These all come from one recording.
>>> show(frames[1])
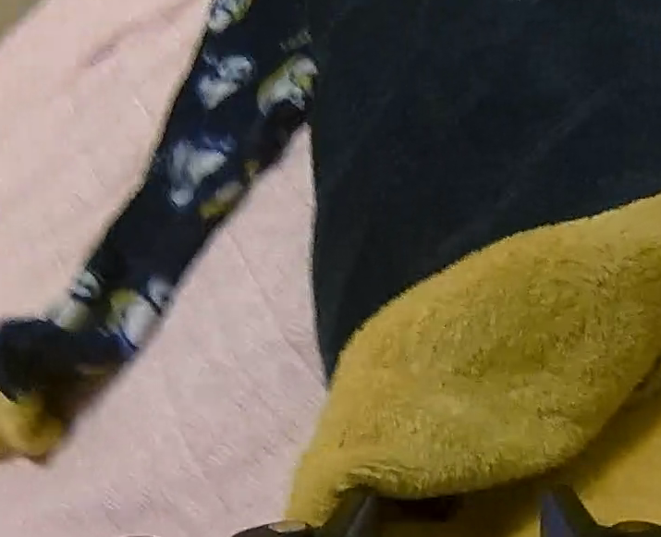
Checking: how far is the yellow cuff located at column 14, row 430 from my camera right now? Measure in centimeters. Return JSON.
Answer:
{"value_cm": 39.1}
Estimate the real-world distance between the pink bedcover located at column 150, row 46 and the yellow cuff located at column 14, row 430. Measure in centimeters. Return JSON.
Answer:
{"value_cm": 39.6}
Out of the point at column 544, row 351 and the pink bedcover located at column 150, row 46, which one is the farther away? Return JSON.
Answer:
{"value": "pink bedcover located at column 150, row 46"}
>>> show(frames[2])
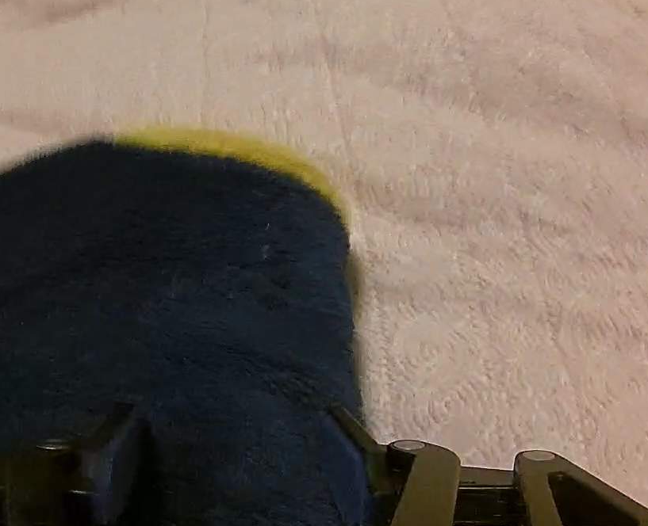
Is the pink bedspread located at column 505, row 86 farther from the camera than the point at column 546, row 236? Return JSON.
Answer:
{"value": true}
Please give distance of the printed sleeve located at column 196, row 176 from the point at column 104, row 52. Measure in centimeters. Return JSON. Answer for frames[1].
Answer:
{"value_cm": 40.6}
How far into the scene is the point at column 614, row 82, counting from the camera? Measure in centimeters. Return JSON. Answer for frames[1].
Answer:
{"value_cm": 23.0}
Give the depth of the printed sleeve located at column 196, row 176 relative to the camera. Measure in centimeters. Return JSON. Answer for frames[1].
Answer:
{"value_cm": 41.4}
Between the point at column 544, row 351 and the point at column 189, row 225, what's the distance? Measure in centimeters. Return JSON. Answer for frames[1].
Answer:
{"value_cm": 27.9}
